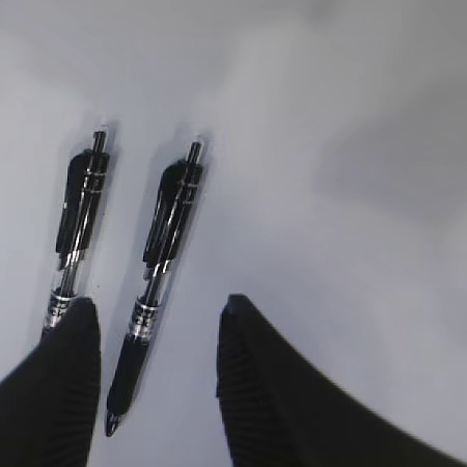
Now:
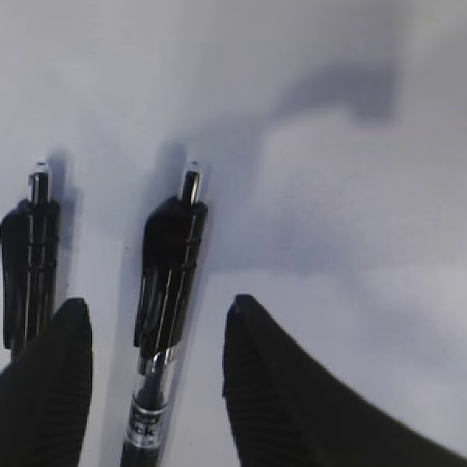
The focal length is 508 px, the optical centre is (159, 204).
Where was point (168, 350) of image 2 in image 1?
[166, 262]
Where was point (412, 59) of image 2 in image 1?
[336, 89]
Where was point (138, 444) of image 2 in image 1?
[136, 333]
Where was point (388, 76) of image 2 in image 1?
[322, 97]
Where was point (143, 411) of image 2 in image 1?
[143, 307]
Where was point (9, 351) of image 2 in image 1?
[58, 254]
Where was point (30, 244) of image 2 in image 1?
[87, 175]
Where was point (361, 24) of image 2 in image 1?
[307, 64]
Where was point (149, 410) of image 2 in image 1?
[148, 306]
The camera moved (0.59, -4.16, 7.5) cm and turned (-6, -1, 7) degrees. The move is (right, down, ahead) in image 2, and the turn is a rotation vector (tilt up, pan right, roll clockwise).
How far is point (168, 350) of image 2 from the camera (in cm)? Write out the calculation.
Match in image 1: (166, 262)
Lens distortion: small
Corrected for the turn = (166, 262) rotated by (6, 1, -7) degrees = (179, 207)
Parallax in y = 207 − 350 = -143 px
Pixels from centre = 207 − 204 = 3 px
Depth = (focal length × move down − pixels from centre × move ahead) / parallax = (508 × (-4.16) − 3 × 7.5) / (-143) = (-2113.28 − 22.5) / (-143) = -2135.78 / (-143) = 14.9 cm
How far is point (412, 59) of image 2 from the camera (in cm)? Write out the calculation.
Match in image 1: (336, 89)
Lens distortion: small
Corrected for the turn = (336, 89) rotated by (6, 1, -7) degrees = (333, 8)
Parallax in x = 333 − 412 = -79 px
Pixels from centre = 333 − 159 = 174 px
Depth = (focal length × move right − pixels from centre × move ahead) / parallax = (508 × 0.59 − 174 × 7.5) / (-79) = (299.72 − 1305) / (-79) = -1005.28 / (-79) = 12.7 cm
